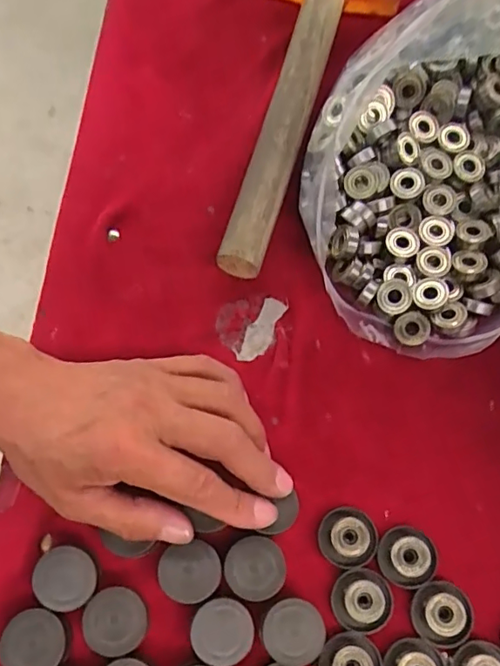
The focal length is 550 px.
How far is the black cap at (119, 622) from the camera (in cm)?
29.2
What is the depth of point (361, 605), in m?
0.294
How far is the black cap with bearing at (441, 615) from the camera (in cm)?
29.9
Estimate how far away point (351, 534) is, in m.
0.305
